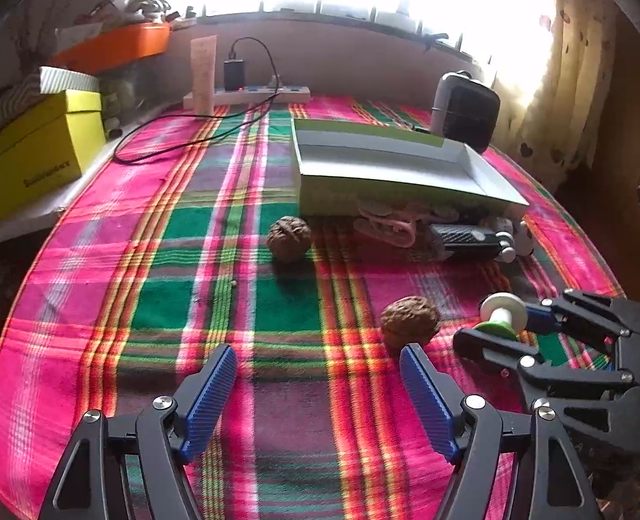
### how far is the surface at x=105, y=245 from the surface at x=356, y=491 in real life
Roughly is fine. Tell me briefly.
Approximately 23 centimeters.

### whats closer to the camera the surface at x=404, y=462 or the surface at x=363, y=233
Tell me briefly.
Going with the surface at x=404, y=462.

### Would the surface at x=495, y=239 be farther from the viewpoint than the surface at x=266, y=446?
Yes.

